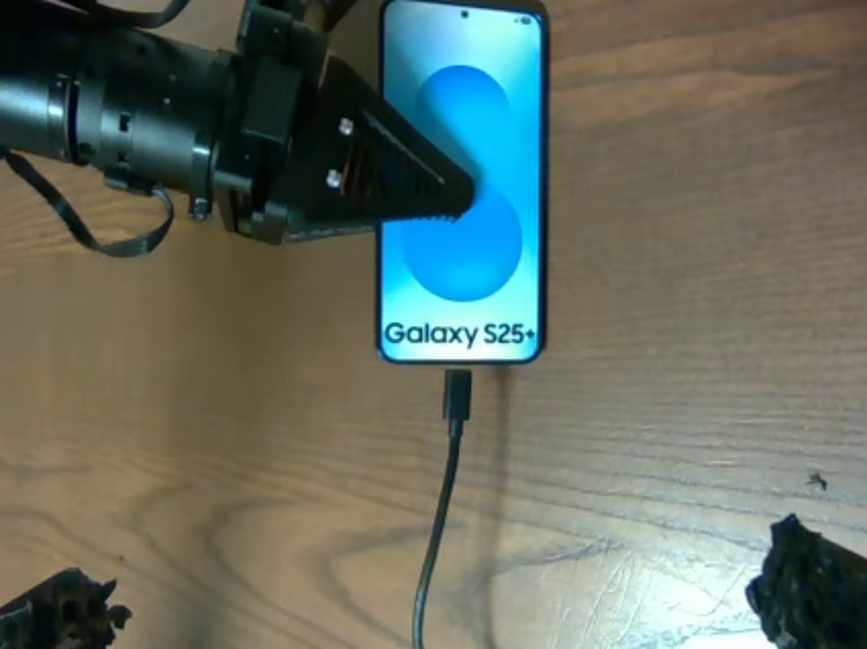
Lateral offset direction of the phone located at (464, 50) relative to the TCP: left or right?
right

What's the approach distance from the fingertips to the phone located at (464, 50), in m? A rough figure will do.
approximately 0.25 metres

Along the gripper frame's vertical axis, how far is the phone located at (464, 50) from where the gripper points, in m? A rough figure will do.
up: 0.08 metres

